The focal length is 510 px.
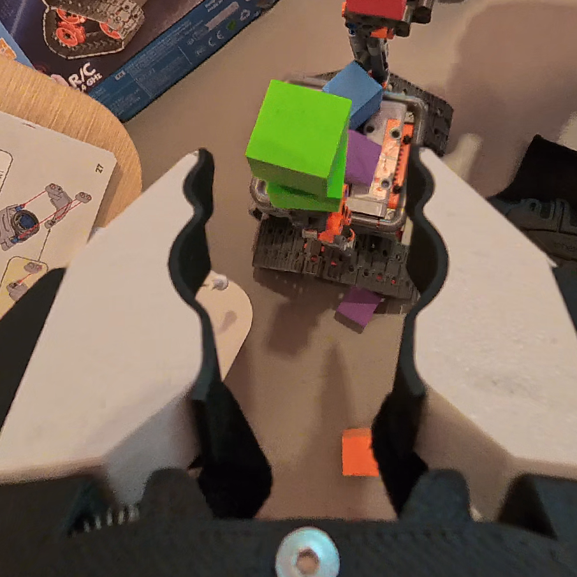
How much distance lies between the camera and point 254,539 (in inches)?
2.20

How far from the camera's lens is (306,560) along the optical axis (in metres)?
0.06

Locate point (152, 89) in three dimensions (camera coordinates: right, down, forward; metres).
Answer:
(-0.119, -0.177, 0.430)

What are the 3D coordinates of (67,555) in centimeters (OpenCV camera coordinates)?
(-2.1, 2.5, 5.6)

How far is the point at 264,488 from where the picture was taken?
416 millimetres

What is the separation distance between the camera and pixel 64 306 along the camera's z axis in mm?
87

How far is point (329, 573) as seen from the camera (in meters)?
0.06

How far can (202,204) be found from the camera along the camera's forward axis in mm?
118

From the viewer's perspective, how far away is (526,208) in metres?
0.38

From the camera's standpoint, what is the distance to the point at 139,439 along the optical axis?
6.9cm

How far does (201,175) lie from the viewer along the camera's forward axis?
0.390 ft
